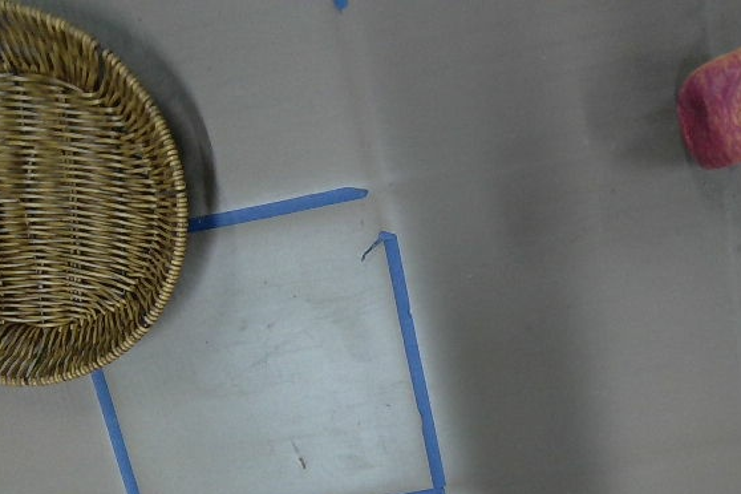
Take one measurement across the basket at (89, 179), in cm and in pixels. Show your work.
Physical span ≈ 21.8 cm
Opposite edges: (90, 37), (90, 371)
Apparent span = 371 − 37 = 334 px
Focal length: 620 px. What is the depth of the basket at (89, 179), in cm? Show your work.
Depth = focal length × physical span / apparent span = 620 × 21.8 / 334 = 40.5 cm
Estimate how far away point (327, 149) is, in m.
0.430
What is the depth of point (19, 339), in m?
0.449
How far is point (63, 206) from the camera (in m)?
0.437
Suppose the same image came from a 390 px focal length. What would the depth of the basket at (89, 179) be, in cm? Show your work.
Depth = focal length × physical span / apparent span = 390 × 21.8 / 334 = 25.5 cm
